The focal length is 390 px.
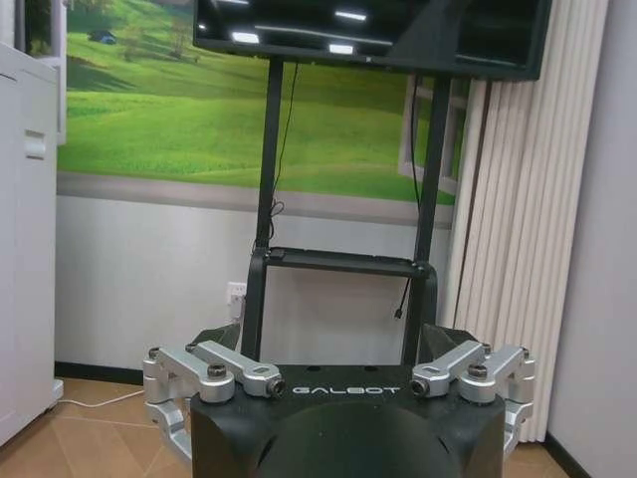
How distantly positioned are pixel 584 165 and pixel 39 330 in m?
1.728

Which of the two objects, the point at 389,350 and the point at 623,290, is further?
the point at 389,350

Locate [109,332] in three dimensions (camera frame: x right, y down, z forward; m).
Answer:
(-0.757, 0.339, 1.452)

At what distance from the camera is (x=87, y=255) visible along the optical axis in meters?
1.416

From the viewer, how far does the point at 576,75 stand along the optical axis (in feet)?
3.755

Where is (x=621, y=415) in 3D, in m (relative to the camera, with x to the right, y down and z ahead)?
(0.825, 0.464, 1.029)

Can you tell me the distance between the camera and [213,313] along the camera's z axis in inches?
56.21

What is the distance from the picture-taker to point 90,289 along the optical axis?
4.702 feet

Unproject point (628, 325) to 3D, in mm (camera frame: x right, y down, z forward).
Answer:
(842, 222, 1024)

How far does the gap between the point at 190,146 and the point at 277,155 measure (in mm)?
304

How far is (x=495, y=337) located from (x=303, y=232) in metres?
0.721

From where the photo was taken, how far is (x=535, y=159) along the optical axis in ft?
3.878

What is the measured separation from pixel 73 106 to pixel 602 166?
172.9cm

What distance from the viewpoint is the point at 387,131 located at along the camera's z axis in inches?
52.12

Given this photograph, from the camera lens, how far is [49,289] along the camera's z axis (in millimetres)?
1142

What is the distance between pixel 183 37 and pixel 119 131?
1.281 feet

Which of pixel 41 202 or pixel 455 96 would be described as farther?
pixel 455 96

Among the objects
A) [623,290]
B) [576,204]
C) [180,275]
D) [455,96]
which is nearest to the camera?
[623,290]

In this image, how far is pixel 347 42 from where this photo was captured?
1.066 metres

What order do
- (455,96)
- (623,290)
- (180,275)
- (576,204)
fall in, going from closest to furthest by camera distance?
(623,290) → (576,204) → (455,96) → (180,275)

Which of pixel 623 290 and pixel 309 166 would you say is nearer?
pixel 623 290

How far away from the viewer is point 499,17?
1.058 meters

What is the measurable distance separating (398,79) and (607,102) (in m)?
0.624
